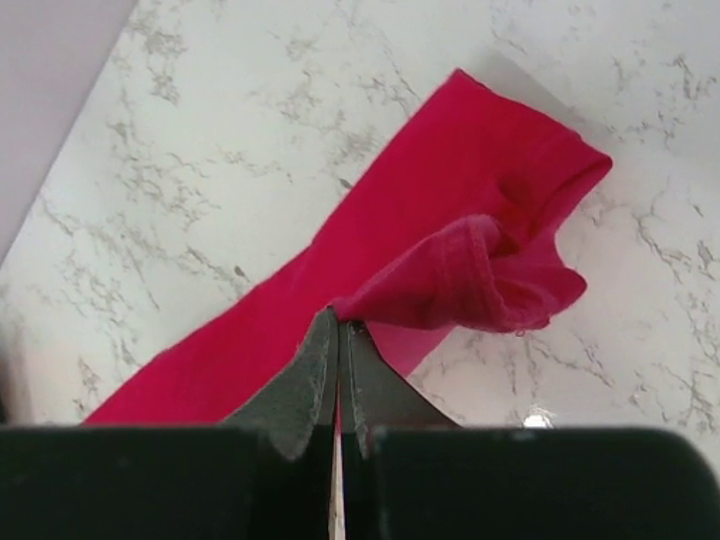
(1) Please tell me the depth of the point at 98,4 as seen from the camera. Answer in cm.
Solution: 54.1
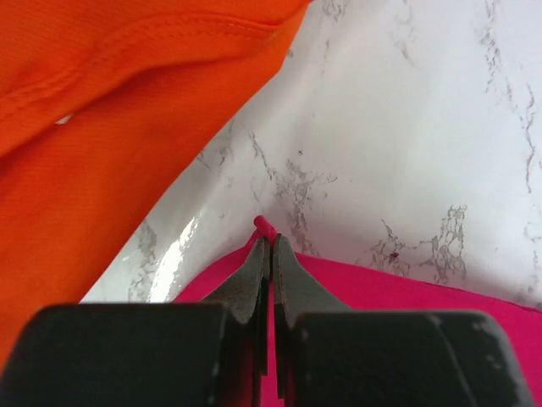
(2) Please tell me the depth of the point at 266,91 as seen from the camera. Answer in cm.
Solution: 20.3
